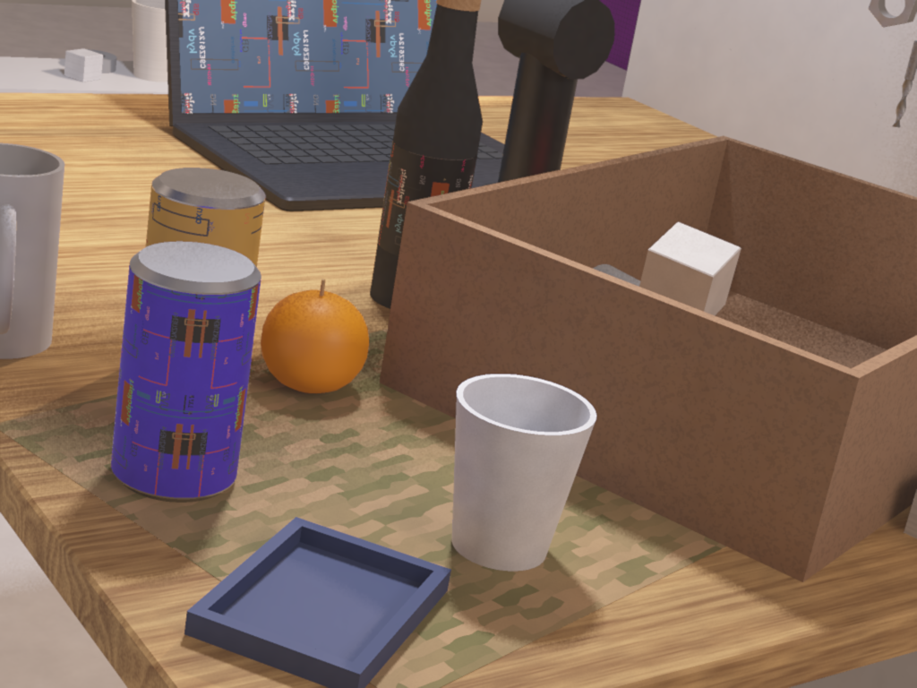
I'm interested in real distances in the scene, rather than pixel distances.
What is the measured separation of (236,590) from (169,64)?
81.3 cm

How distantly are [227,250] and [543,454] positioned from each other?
197 mm

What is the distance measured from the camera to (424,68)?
1.10m

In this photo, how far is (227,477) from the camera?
0.84 m

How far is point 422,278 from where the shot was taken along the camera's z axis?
3.212 feet

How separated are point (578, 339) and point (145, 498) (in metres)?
0.26

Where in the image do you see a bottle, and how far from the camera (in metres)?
(432, 133), 1.093 metres

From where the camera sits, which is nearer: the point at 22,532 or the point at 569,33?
the point at 22,532

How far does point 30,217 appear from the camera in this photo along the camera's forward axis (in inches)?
36.76

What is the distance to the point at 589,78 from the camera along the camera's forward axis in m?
5.67

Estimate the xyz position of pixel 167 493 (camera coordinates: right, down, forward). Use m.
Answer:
(-0.149, 0.076, 0.824)

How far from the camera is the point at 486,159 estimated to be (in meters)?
1.52

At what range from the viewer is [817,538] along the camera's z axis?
2.802 feet

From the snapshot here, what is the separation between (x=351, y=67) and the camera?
1562 millimetres

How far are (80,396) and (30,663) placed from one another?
3.582 ft

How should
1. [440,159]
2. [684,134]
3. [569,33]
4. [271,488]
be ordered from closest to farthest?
[271,488] < [440,159] < [569,33] < [684,134]

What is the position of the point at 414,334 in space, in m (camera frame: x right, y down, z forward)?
(-0.027, -0.006, 0.992)

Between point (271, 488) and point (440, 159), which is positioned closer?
point (271, 488)
